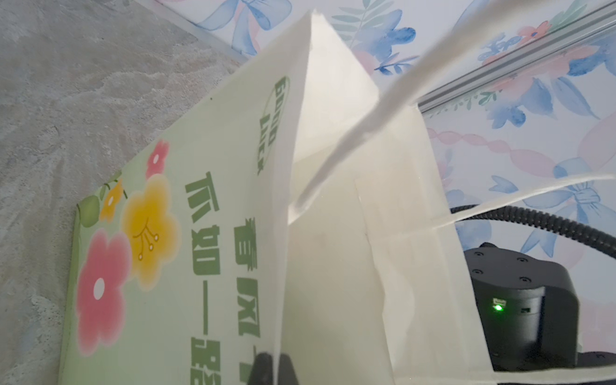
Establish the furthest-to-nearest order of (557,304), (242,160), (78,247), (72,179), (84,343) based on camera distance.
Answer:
1. (72,179)
2. (78,247)
3. (557,304)
4. (84,343)
5. (242,160)

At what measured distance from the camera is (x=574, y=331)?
0.721 feet

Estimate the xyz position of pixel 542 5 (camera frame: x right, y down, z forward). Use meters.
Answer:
(0.414, -0.312, 0.602)

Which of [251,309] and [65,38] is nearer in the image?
[251,309]

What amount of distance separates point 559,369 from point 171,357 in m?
0.248

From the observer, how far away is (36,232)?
234 millimetres

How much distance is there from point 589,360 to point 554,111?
1.887 feet

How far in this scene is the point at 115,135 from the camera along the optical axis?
1.016 feet

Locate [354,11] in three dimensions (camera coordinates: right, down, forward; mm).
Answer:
(73, -279, 524)

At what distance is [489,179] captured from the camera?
2.383 ft

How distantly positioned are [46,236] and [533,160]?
2.658ft

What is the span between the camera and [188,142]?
155 millimetres

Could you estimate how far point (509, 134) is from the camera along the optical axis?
2.346 feet

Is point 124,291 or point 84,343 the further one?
point 84,343

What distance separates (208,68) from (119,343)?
0.381 m

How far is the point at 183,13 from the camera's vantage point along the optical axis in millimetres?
451

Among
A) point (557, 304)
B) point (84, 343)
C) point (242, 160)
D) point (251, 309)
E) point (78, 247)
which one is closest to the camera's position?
point (251, 309)

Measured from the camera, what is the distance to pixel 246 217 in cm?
11.3

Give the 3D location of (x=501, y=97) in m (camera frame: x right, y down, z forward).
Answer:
(0.419, -0.196, 0.734)

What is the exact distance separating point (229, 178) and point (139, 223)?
0.273 ft

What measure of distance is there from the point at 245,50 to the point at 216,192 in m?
0.483

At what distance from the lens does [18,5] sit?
0.869ft
